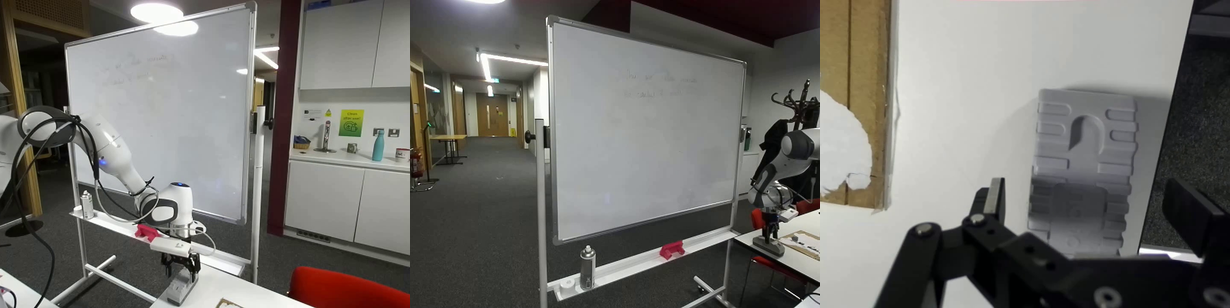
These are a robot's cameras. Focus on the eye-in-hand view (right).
Point [938, 156] closer than the grey moulded block at [1085, 162]? True or false? false
Hey, which is nearer the camera, the white table at [963, 85] or point [899, 289]? point [899, 289]
Now find how far the grey moulded block at [1085, 162] is from the brown board at [867, 107]. Measure in centimetres. 16.2
the depth at the brown board at [867, 107]? Measure in centimetres. 22.8
Point [983, 89] or point [1052, 275]: which one is nearer the camera? point [1052, 275]
Calculate the distance from the white table at [963, 85] to point [899, 289]. Measure in centimetres. 16.5
what's the real distance point [983, 89] to point [1052, 275]
Measure in centimetres. 16.4
How far into the scene is point [1051, 147], counting from the camera? Measure in centimetres. 17.7
